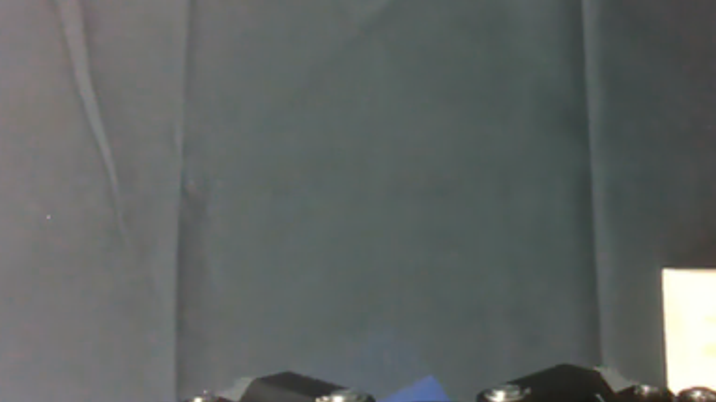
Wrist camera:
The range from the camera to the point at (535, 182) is 42.7 cm.
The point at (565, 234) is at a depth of 42.4 cm.
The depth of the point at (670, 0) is 42.5 cm.
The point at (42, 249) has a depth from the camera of 45.0 cm.
